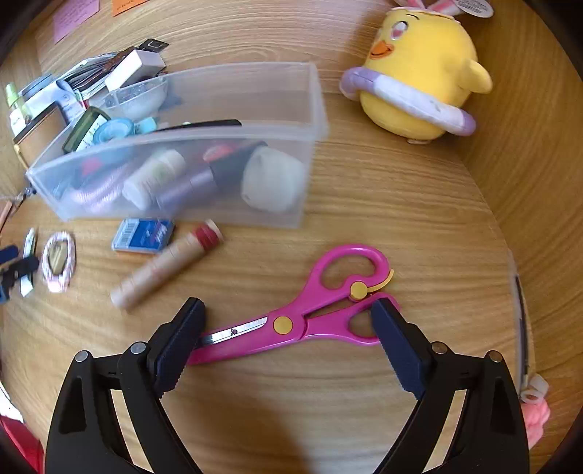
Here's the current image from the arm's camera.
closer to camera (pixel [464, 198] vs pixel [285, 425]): pixel [285, 425]
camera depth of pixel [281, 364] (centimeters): 10.2
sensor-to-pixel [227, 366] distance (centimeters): 10.1
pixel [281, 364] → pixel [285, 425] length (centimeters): 3.4
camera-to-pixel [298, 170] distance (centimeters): 10.7
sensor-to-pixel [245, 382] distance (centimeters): 9.6
